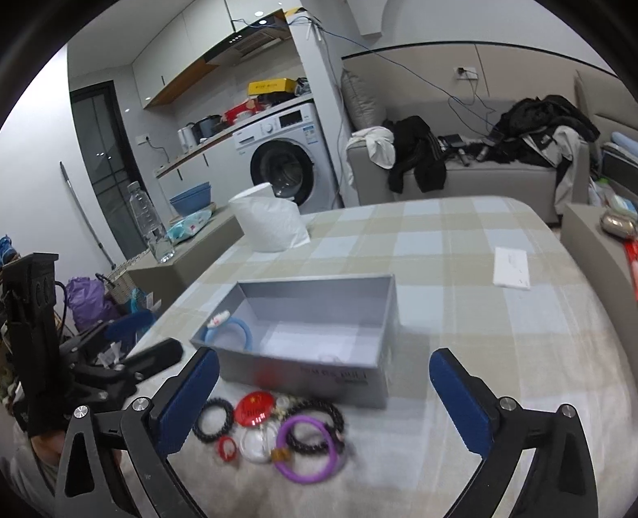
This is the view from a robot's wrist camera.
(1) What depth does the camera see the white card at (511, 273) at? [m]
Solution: About 0.238 m.
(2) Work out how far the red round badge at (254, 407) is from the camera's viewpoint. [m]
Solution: About 0.189 m.
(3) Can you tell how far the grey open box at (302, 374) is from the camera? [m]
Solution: About 0.167 m.
